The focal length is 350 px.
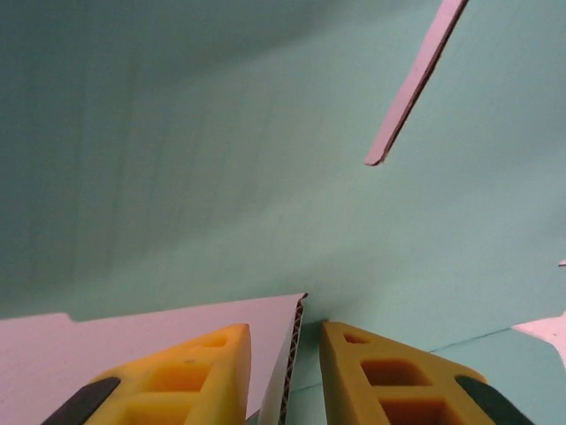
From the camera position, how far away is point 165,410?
0.058 m

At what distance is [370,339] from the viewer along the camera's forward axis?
79mm

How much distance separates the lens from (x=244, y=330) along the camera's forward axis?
8.4 cm

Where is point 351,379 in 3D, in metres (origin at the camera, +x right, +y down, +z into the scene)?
(0.013, 0.030, 0.063)

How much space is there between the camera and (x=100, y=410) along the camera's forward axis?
0.055m

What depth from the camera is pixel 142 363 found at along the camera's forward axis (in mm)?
69

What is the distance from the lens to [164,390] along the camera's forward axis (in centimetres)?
6.8

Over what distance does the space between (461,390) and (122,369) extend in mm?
62

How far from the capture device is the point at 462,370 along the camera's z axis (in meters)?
0.065

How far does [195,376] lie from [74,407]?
0.073ft

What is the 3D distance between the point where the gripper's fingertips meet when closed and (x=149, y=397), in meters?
0.043

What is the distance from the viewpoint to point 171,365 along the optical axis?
0.228 feet

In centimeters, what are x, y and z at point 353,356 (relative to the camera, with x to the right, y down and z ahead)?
(1.5, 3.0, 7.1)

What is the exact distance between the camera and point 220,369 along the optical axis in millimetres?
67

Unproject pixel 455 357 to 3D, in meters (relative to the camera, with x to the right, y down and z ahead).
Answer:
(0.080, 0.066, 0.157)

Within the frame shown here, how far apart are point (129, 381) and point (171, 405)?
1.1 centimetres
